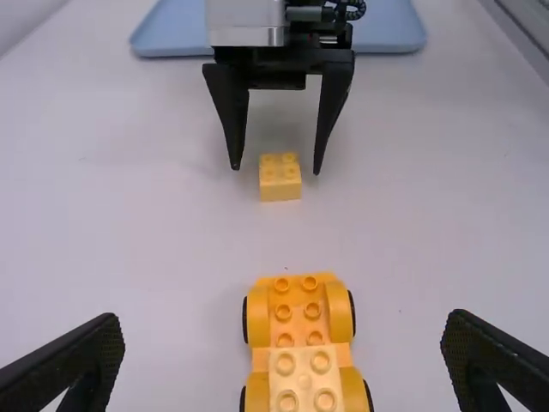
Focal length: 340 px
farther from viewpoint the surface at [367, 21] vs the paler yellow block located at [304, 379]: The surface at [367, 21]
est. distance the surface at [214, 188] to the surface at [460, 259]: 19.1 centimetres
depth of the surface at [214, 188]: 27.6 centimetres
depth of the surface at [460, 259]: 22.5 centimetres
the surface at [123, 120] depth from viewpoint: 34.2 centimetres
distance from camera to the surface at [24, 76]: 40.8 centimetres
the surface at [212, 220] camera range: 25.5 centimetres
